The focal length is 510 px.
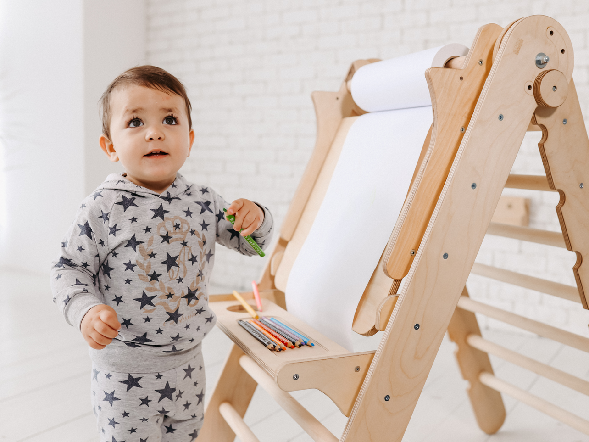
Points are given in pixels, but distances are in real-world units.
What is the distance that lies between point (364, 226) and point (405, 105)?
281 millimetres

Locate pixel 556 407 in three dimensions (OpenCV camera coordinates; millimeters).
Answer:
(643, 458, 1253)

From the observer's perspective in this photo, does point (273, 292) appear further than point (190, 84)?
No

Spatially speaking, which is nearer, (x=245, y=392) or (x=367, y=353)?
(x=367, y=353)

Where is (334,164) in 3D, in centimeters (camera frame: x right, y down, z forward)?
(10, -14, 128)

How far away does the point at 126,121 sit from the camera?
894 millimetres

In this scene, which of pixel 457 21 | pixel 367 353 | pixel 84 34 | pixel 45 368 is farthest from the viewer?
pixel 84 34

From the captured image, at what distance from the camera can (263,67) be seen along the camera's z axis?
296 cm

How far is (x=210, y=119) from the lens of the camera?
3.20 metres

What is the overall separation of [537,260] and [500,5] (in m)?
1.15

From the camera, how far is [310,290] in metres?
1.11

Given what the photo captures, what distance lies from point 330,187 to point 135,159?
50 centimetres

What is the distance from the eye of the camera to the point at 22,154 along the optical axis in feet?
11.0

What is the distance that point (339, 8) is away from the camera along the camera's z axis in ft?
8.78

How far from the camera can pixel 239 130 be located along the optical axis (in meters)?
3.08

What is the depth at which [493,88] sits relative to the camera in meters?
0.86

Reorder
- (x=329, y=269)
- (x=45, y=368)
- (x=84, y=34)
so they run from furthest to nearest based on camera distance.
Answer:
(x=84, y=34) > (x=45, y=368) > (x=329, y=269)

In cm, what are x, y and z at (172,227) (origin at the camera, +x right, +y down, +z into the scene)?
(-22, 1, 91)

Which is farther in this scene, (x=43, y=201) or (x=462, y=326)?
(x=43, y=201)

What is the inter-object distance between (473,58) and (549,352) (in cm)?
172

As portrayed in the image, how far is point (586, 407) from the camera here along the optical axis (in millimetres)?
1669

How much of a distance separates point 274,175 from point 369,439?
7.26 ft

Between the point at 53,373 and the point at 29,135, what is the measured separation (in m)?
1.98
